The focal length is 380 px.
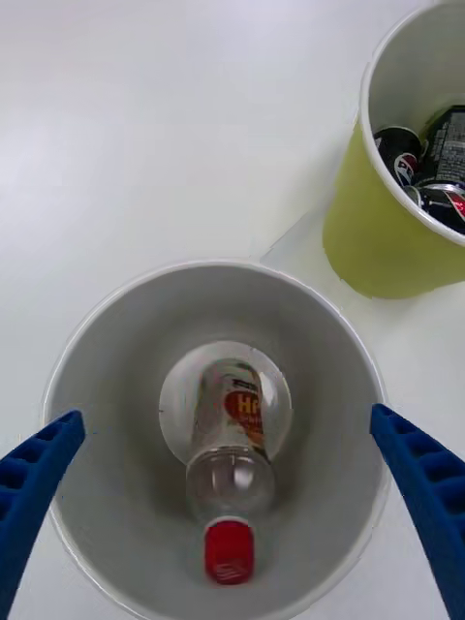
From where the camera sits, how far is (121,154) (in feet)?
1.639

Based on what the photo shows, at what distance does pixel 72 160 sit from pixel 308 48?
0.363 meters

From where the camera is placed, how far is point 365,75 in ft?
0.870

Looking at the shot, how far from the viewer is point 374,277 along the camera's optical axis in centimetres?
39.4

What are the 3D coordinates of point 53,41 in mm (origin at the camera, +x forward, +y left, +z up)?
(537, 253, 386)

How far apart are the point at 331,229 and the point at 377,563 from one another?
1.200ft

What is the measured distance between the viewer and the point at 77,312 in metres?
0.461

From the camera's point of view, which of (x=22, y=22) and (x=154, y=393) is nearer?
(x=154, y=393)

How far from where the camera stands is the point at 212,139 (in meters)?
0.504

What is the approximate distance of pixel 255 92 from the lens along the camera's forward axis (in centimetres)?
51.8

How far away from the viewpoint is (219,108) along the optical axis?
51.3 centimetres

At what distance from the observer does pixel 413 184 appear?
35.8 centimetres

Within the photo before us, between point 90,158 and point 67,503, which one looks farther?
point 90,158

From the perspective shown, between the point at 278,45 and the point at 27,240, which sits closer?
the point at 27,240

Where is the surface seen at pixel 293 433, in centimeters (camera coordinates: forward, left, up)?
(38.8, -6.3, -12.4)

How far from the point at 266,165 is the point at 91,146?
0.767 feet

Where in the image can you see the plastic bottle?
(231,455)

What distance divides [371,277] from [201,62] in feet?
1.271
